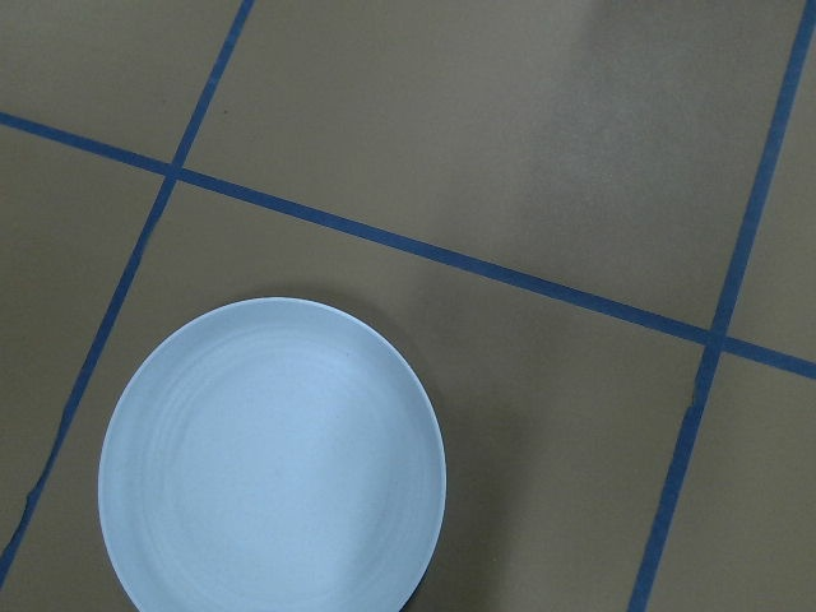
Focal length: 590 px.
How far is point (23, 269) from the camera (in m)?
0.456
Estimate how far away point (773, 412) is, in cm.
36.3
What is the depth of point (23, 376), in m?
0.440
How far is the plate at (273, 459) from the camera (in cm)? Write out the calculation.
Physical span ≈ 22.7 cm
Edge pixels: (102, 455), (443, 455)
Span in pixels = 443 - 102 = 341 px
Depth = focal length · physical span / span in pixels = 590 · 22.7 / 341 = 39.3 cm
